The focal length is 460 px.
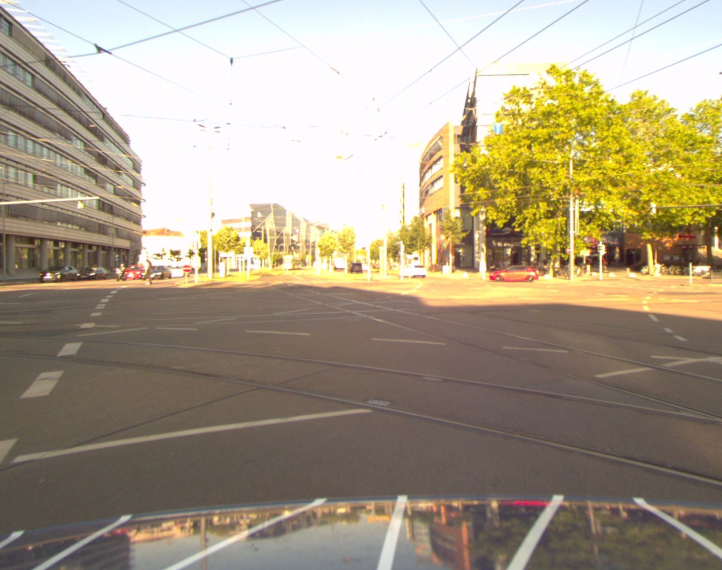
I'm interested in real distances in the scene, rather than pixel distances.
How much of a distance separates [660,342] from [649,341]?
218 millimetres

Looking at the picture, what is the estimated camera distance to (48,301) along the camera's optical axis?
2138 centimetres

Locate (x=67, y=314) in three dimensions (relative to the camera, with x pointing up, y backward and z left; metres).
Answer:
(-0.92, -15.99, 9.37)

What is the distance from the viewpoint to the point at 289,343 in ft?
31.9

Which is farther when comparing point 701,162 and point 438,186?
point 438,186

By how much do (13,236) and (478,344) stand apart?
50.2 metres

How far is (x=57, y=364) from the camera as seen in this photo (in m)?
8.30

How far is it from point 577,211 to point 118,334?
3875 cm

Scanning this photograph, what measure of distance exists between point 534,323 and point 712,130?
171 feet

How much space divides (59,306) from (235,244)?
3635cm

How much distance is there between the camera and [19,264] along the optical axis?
48.3 metres

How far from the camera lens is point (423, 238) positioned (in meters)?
61.9

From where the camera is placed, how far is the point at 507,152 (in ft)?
136

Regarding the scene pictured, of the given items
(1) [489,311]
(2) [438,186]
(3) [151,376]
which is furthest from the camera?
(2) [438,186]

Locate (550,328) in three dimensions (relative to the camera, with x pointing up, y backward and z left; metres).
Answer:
(-1.08, -11.07, -4.76)

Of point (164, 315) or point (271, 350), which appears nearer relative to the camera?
point (271, 350)

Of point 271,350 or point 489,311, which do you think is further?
point 489,311

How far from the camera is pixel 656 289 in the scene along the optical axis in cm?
2363

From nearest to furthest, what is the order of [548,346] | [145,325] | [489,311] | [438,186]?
1. [548,346]
2. [145,325]
3. [489,311]
4. [438,186]

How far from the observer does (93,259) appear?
222ft

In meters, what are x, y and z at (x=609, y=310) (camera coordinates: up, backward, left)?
(-0.82, -14.33, -8.19)

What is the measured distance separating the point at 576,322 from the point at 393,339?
17.7ft

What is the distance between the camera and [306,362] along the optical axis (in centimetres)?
794
